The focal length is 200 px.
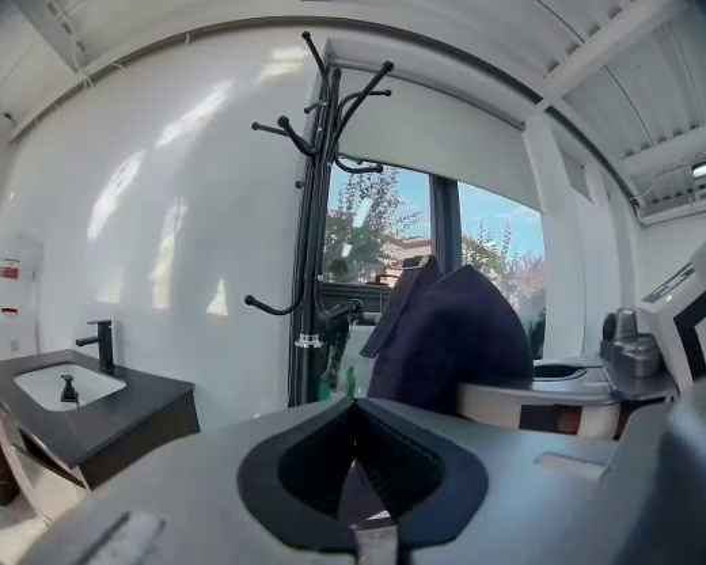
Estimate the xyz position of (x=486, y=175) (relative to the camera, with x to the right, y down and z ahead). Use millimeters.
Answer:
(796, -653, 1048)

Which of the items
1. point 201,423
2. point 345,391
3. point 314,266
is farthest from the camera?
point 345,391

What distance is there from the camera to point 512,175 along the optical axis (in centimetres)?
109.3

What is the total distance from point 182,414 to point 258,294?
17.48 inches

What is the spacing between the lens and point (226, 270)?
0.580 m

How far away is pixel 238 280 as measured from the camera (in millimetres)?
584

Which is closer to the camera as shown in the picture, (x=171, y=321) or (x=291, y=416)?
(x=291, y=416)

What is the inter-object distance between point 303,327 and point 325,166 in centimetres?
33.2

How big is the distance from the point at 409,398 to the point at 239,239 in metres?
0.655

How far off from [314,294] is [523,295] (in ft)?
4.718

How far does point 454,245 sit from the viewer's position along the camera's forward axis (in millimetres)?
991

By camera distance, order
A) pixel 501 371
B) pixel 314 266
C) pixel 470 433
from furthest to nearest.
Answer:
pixel 314 266, pixel 501 371, pixel 470 433

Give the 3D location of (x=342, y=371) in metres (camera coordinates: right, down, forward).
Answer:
(-0.054, 0.474, 1.027)

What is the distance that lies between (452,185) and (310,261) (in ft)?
3.447

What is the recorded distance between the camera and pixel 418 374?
0.403 feet

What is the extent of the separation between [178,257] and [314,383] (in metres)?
0.606

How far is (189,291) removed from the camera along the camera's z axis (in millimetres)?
549

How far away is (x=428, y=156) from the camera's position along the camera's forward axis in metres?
0.984

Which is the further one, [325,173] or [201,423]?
[201,423]

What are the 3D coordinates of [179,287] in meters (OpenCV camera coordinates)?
(-0.556, 0.005, 0.543)

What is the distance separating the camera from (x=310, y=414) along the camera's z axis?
8.0cm

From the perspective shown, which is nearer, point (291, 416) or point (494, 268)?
point (291, 416)

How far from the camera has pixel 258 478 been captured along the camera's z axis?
3.8 centimetres
